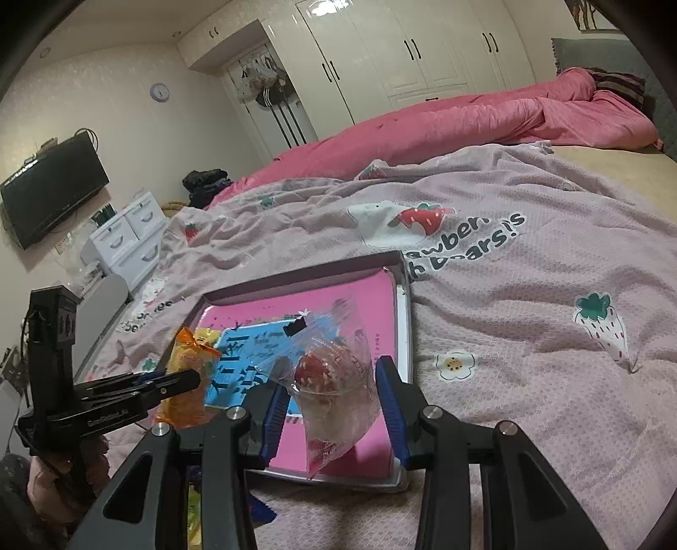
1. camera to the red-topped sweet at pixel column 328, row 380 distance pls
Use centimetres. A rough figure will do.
9
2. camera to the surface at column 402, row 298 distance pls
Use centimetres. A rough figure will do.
25
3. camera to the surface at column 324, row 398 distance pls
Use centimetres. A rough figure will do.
9
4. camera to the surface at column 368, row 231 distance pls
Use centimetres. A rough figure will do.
36
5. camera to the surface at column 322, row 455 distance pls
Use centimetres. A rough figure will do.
12
